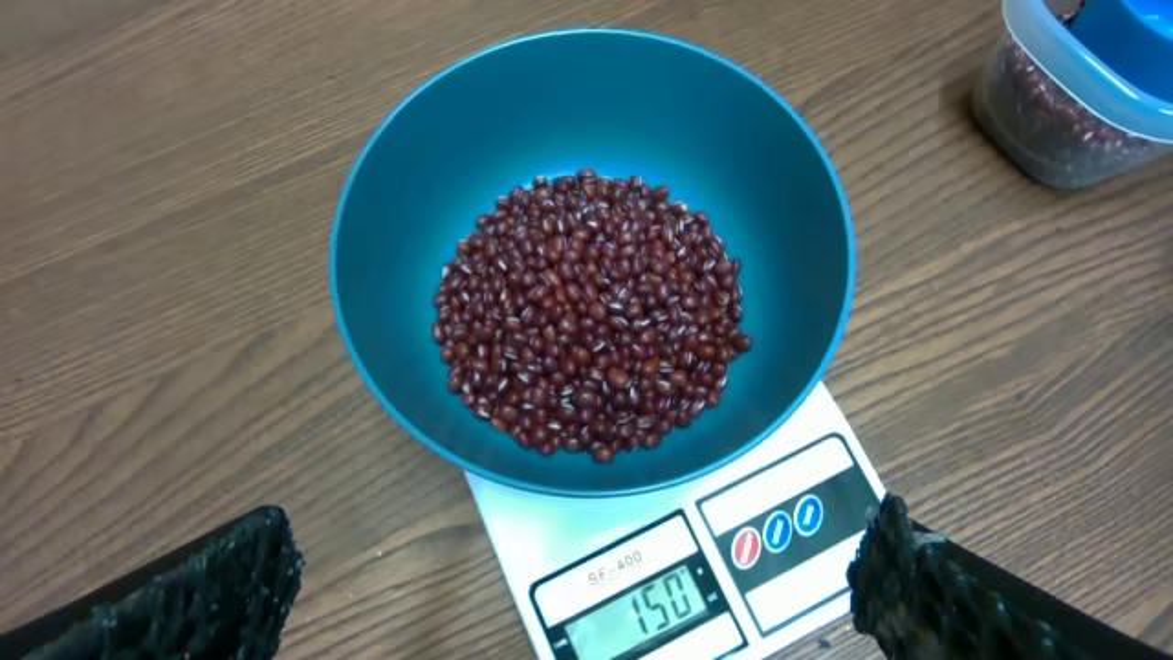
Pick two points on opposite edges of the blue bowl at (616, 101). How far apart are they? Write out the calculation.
Physical span ≈ 16.2 cm
Edge pixels: (332, 263), (855, 263)
Span in pixels = 855 − 332 = 523 px
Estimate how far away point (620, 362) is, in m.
0.220
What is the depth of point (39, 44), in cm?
36.4
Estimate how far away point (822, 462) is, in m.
0.242
